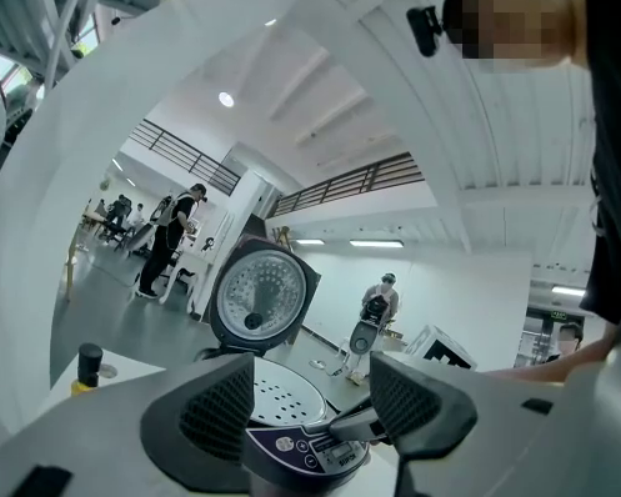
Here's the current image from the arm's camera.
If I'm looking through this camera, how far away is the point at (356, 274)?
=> About 4.068 m from the camera.
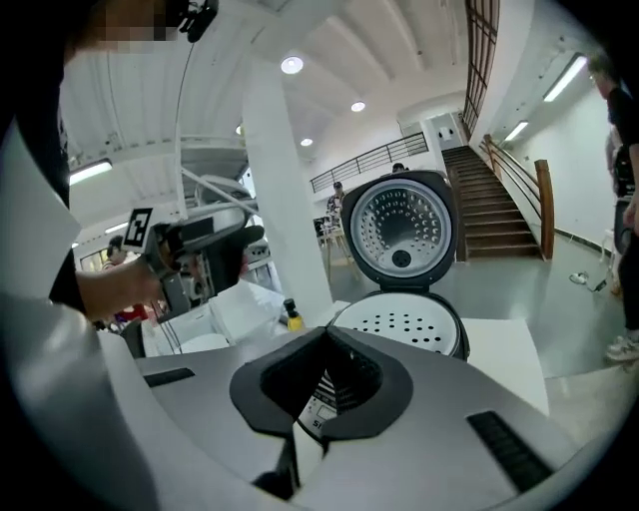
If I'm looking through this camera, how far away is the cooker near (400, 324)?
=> About 0.293 m from the camera.
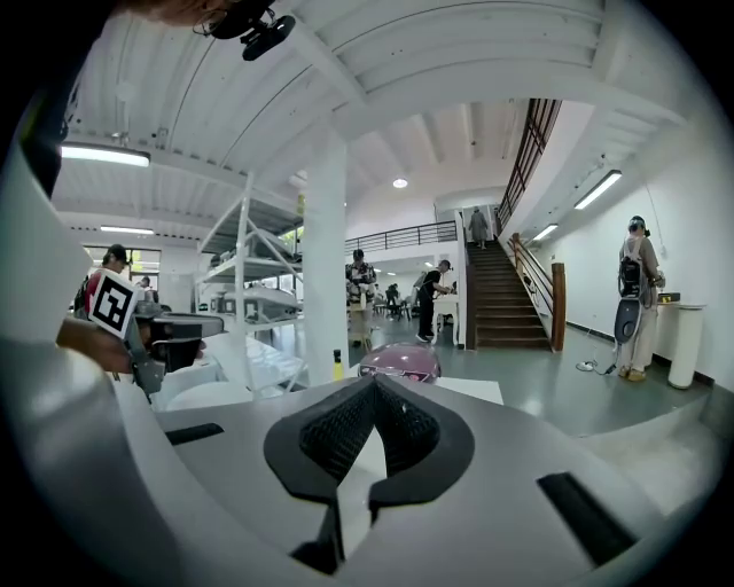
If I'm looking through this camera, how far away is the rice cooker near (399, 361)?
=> About 0.523 m from the camera.
